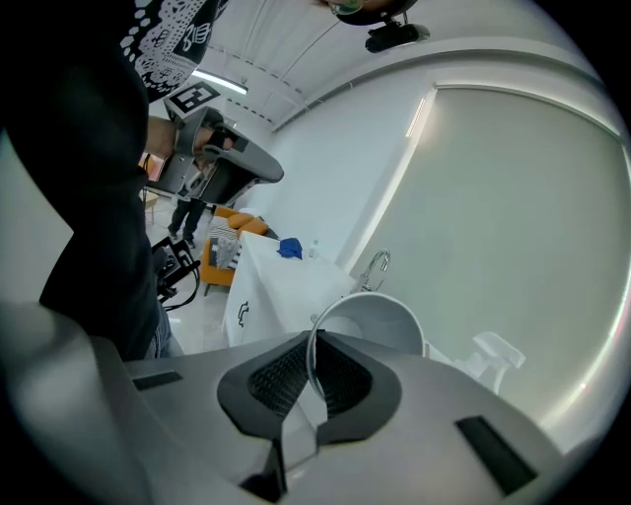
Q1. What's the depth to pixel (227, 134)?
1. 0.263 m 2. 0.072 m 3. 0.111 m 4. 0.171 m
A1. 3. 0.111 m

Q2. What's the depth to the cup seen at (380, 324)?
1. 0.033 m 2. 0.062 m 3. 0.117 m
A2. 3. 0.117 m

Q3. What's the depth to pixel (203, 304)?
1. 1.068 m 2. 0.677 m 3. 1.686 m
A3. 1. 1.068 m

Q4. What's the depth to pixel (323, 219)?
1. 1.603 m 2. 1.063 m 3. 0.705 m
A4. 2. 1.063 m

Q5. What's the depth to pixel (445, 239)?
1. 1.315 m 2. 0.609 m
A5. 2. 0.609 m

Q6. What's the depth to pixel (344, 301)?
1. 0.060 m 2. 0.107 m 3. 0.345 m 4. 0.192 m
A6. 2. 0.107 m

